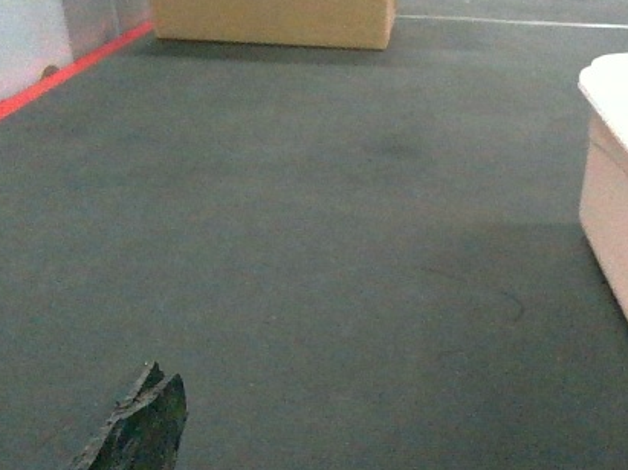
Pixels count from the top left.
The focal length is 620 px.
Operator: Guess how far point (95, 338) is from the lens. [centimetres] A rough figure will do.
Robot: It's 45 cm away.
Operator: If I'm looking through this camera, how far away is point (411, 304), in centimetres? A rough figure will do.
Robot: Maybe 47 cm.
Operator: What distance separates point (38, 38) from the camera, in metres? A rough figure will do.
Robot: Point (38, 38) sits about 1.03 m away.
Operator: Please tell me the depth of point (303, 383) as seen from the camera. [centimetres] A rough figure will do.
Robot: Its depth is about 40 cm.
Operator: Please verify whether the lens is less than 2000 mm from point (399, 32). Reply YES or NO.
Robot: YES
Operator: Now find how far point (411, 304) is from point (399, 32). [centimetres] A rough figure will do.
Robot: About 98 cm, straight-line.
